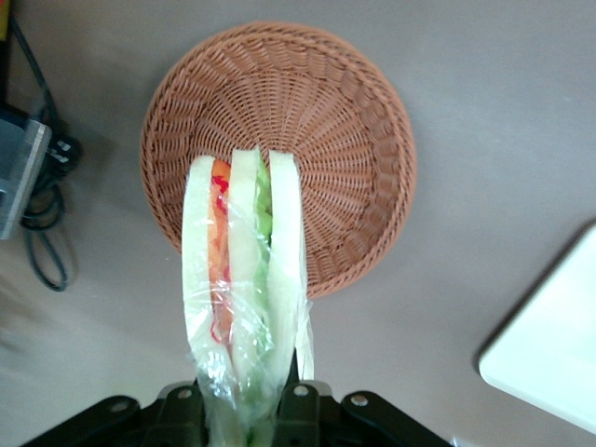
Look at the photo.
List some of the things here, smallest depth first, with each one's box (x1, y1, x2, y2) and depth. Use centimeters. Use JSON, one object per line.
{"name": "grey metal device", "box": [0, 119, 51, 239], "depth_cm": 37.3}
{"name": "brown wicker basket", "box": [141, 22, 415, 298], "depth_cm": 38.6}
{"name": "black cable", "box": [9, 16, 68, 291], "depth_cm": 47.3}
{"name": "white plastic board", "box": [480, 226, 596, 434], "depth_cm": 47.5}

